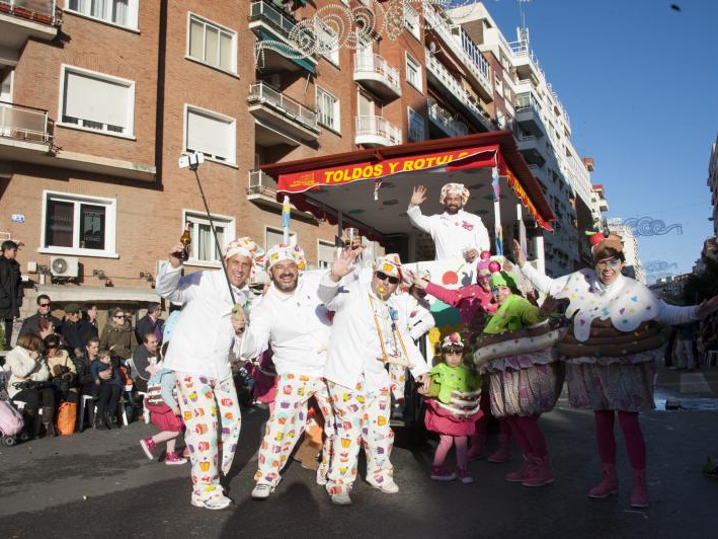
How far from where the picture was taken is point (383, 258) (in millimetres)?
5082

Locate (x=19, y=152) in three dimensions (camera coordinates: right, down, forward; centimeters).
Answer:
(-897, -309, 1584)

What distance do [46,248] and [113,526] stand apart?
14059mm

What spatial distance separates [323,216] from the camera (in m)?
10.5

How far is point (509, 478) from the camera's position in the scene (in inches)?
206

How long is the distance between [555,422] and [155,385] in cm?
536

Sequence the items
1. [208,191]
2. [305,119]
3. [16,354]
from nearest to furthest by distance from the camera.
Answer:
[16,354] < [208,191] < [305,119]

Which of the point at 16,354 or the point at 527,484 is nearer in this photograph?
the point at 527,484

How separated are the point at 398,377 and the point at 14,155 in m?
14.6

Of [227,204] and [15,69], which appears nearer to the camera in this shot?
[15,69]

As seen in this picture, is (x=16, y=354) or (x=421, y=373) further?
(x=16, y=354)

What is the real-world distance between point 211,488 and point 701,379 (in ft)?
43.9

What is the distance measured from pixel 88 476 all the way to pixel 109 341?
605cm

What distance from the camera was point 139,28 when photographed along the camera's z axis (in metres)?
18.6

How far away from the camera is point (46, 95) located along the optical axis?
650 inches

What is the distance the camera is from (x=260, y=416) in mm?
9850

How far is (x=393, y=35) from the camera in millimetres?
28860

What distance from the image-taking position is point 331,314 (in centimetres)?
517

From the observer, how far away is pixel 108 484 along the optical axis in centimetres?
557

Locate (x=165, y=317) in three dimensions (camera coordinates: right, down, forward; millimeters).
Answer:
(-5764, 1433, 17871)

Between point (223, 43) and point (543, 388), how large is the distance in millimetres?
19912

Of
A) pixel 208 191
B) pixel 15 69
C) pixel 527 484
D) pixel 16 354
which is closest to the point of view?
pixel 527 484

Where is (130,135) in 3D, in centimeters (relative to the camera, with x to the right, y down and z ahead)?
(-689, -404, 1804)
